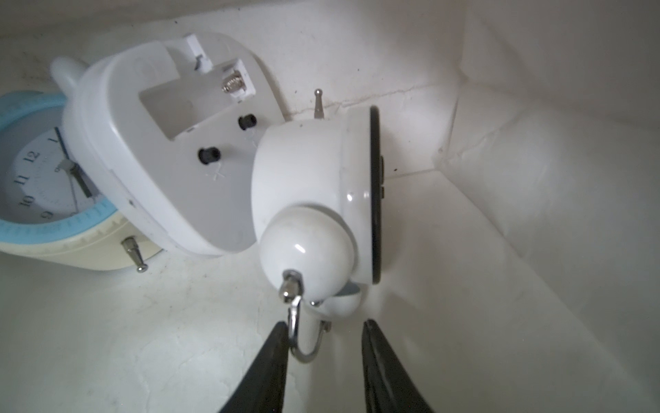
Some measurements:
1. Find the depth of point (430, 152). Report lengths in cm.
14.9 centimetres
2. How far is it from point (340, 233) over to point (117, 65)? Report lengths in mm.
94 millimetres
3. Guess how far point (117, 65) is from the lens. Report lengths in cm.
8.0 centimetres
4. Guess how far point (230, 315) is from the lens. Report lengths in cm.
12.8 centimetres
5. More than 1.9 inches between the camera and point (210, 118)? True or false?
true
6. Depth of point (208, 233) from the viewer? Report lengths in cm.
9.6 centimetres
